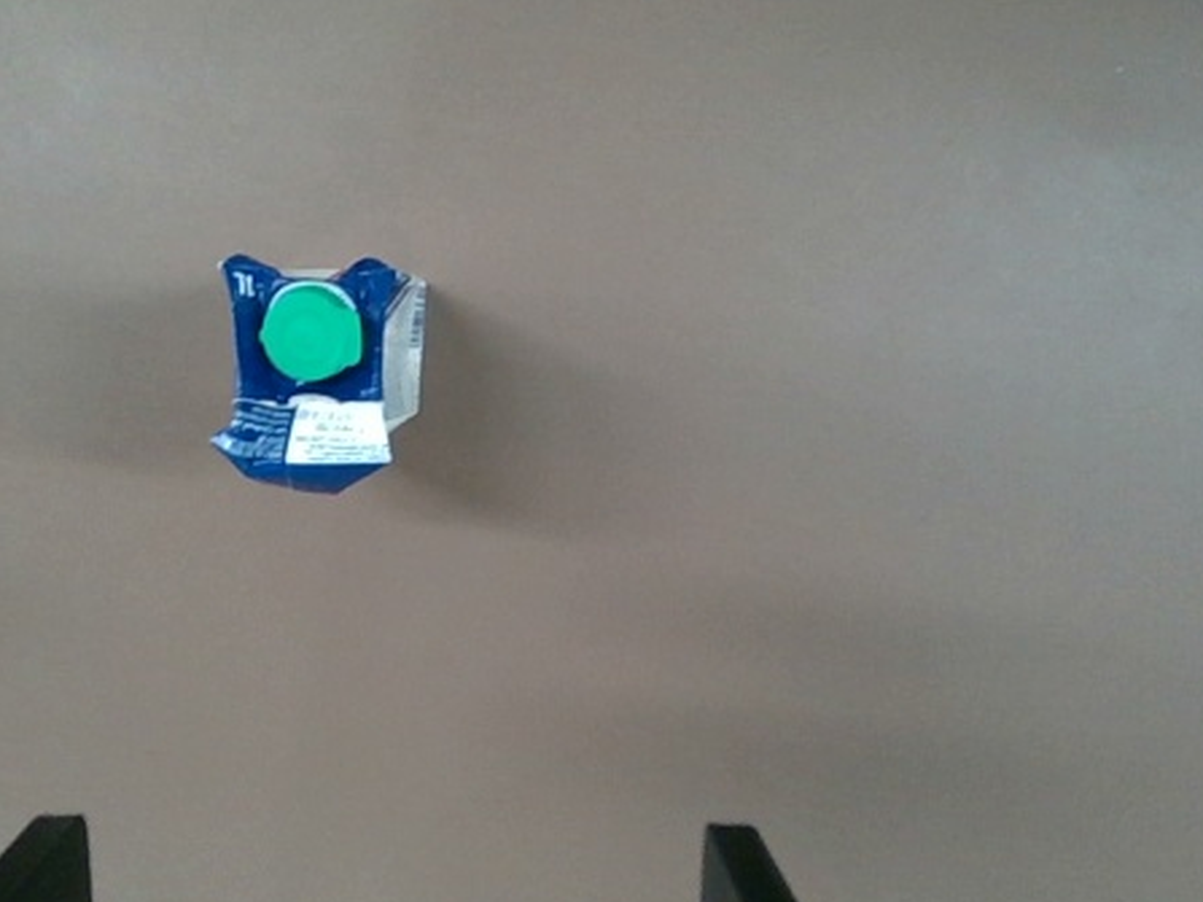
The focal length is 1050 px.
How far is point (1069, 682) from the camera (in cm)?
58.0
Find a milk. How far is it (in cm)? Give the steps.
Position in the image: (313, 372)
Edges: (314, 491), (324, 274)
Span in pixels = √((324 − 314)² + (491 − 274)²) = 217 px
True span ≈ 7.6 cm
Distance from the camera = focal length × true span / span in pixels = 1050 × 7.6 / 217 = 36.8 cm
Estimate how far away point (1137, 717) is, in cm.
58.4
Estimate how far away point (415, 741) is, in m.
0.583
